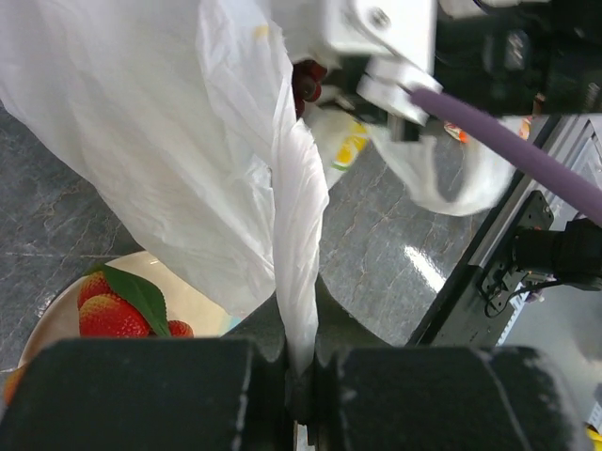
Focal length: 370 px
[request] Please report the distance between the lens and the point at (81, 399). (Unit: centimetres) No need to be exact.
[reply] Around 3 cm.
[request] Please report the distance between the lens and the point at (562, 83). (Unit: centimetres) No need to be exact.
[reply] Around 17 cm.
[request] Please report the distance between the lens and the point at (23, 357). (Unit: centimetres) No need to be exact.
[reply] Around 26 cm.
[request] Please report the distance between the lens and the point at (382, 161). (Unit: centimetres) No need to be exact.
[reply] Around 43 cm.
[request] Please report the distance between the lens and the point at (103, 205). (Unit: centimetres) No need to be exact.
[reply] Around 29 cm.
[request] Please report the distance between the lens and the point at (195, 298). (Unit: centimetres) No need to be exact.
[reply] Around 32 cm.
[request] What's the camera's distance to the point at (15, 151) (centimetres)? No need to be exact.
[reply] About 26 cm.
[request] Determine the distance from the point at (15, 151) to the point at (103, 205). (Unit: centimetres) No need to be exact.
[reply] Best guess: 7 cm.
